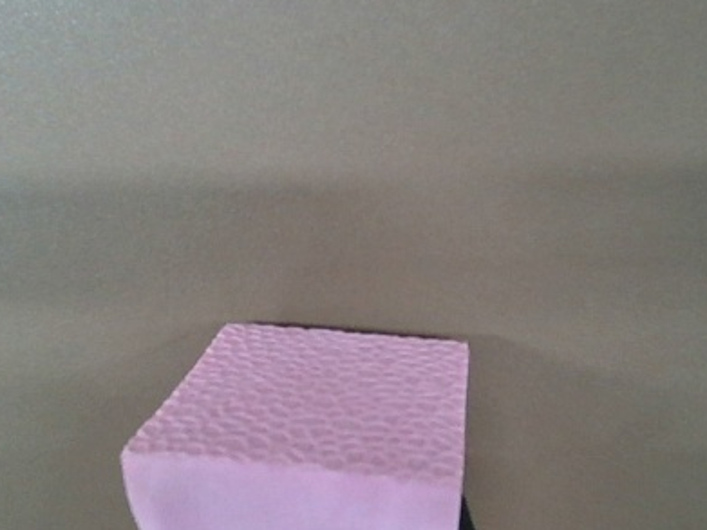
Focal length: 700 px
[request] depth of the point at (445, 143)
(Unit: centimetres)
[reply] 16.0
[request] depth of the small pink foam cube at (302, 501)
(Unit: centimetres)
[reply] 11.9
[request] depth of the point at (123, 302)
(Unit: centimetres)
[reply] 17.8
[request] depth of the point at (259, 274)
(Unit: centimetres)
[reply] 17.3
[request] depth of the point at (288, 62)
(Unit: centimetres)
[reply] 15.8
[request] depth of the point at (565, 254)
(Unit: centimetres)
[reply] 16.5
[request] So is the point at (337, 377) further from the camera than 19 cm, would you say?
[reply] no
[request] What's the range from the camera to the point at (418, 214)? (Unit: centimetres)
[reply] 16.5
